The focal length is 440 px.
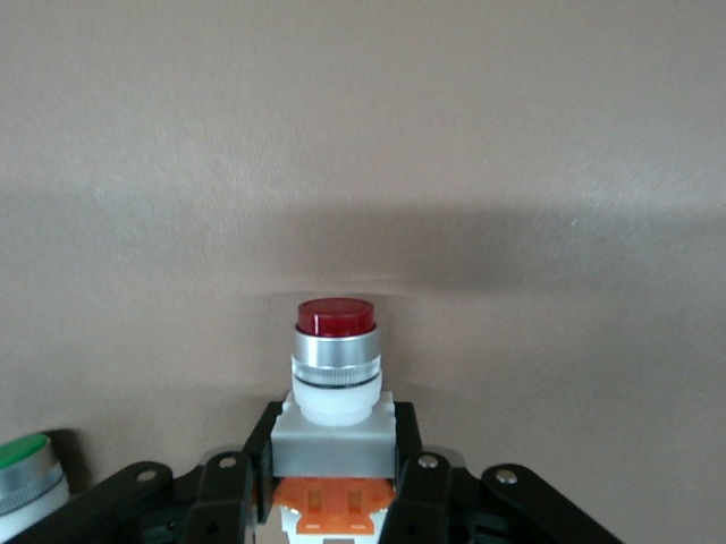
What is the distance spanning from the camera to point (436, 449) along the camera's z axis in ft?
0.559

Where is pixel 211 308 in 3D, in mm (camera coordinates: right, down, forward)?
(-57, 12, 162)

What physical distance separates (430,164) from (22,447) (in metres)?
0.177

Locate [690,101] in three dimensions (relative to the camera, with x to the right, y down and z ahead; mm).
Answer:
(114, -62, 154)

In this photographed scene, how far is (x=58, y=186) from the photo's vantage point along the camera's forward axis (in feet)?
0.508

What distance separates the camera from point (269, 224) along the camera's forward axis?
158 mm

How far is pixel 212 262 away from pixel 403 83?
0.093 m

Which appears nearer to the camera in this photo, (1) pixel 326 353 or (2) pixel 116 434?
(1) pixel 326 353

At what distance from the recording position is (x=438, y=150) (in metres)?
0.155

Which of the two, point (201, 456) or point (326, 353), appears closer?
point (326, 353)

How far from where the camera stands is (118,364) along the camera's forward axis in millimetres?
164

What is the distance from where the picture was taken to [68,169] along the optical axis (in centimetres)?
15.4

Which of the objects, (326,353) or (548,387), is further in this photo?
(548,387)

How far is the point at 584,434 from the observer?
0.560ft

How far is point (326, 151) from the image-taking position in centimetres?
15.5

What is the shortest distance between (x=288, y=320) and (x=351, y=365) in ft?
0.142

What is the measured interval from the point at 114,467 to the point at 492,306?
0.158 metres

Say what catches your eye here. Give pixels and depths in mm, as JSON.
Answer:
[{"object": "red button", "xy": [336, 380], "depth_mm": 127}]
